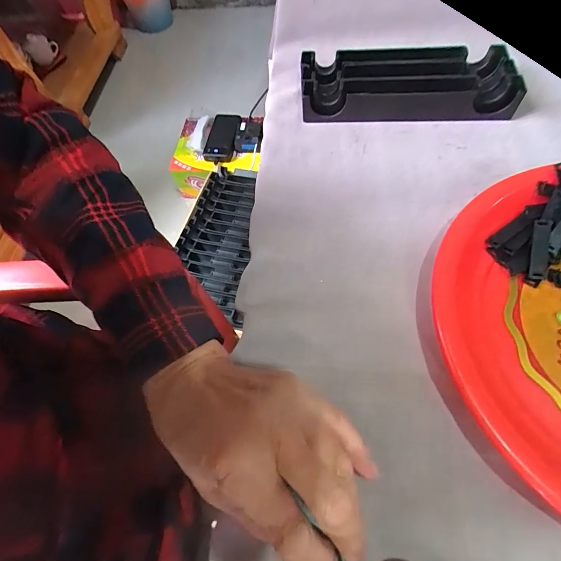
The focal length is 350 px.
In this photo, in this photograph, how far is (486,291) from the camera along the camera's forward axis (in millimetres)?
250

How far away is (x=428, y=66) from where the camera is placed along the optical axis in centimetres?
33.3

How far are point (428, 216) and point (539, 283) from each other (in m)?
0.09

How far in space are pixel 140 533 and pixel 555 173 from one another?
0.39 m

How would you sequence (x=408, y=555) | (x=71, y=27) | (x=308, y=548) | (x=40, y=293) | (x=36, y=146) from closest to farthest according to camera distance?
1. (x=308, y=548)
2. (x=408, y=555)
3. (x=36, y=146)
4. (x=40, y=293)
5. (x=71, y=27)

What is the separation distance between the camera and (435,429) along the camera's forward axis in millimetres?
212

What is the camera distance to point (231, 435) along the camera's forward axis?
16.0 centimetres

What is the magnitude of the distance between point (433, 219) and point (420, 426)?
0.16m

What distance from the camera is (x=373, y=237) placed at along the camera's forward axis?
0.944 ft

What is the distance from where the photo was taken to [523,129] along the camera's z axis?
1.067 ft

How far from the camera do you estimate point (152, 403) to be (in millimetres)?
199

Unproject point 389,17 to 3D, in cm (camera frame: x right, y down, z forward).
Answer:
(13.9, -33.5, 44.4)

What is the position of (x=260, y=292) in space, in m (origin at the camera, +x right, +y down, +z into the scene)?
(-0.015, 0.009, 0.271)

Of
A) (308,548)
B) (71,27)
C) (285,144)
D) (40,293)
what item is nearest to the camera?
(308,548)

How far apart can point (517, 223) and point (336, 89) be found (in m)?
0.22

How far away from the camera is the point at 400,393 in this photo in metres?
0.23

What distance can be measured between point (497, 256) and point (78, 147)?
12.20 inches

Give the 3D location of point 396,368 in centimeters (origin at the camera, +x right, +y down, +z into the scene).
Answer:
(7.8, 5.9, 23.3)

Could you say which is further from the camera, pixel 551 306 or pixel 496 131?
pixel 496 131

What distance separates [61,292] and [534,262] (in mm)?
386

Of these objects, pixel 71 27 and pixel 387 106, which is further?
pixel 71 27

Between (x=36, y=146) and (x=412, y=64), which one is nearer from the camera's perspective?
(x=36, y=146)

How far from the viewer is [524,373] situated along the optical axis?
8.80 inches
